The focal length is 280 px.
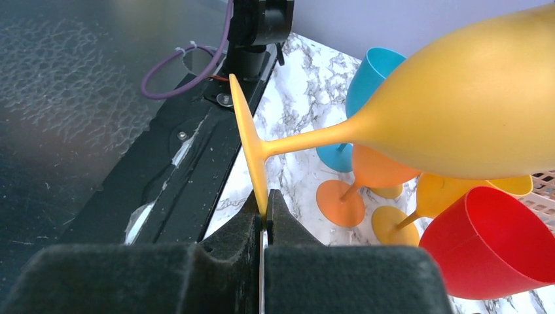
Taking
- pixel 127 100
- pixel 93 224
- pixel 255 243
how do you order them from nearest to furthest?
pixel 255 243
pixel 93 224
pixel 127 100

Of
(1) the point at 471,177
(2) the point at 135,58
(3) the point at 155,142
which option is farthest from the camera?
(2) the point at 135,58

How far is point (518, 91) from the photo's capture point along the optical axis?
10.5 cm

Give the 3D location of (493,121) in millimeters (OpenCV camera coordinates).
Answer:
(84, -15, 110)

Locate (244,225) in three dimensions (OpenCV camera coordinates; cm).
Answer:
(-1.1, 2.2, 9.4)

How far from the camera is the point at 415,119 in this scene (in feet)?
0.398

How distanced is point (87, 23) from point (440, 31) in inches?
28.38

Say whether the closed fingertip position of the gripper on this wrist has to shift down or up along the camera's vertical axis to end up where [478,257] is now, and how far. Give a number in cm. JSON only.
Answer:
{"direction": "down", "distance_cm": 5.4}

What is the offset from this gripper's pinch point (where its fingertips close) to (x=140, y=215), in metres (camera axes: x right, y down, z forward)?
(-0.145, 0.042, 0.156)

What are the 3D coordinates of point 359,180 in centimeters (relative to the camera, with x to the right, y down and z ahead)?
(9.3, 2.5, 32.8)

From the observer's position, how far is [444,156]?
12.3 centimetres

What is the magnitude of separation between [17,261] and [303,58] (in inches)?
22.13

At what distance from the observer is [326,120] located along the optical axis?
50.9 cm

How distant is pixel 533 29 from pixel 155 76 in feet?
1.482

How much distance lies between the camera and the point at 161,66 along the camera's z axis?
461 millimetres

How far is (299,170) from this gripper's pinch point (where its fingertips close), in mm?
269

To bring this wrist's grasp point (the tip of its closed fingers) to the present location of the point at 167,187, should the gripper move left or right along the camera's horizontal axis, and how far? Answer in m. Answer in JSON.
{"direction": "left", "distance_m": 0.127}

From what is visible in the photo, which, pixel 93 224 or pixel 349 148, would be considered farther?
pixel 349 148

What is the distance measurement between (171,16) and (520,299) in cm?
75.0

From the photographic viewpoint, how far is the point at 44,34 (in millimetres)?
430

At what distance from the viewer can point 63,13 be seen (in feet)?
1.557

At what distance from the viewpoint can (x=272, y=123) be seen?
18.14 inches

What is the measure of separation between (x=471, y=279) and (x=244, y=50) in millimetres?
407

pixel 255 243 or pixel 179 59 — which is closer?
pixel 255 243

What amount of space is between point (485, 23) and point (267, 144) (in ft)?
0.352

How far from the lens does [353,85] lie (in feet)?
1.167

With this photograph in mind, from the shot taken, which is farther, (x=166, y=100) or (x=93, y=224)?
(x=166, y=100)
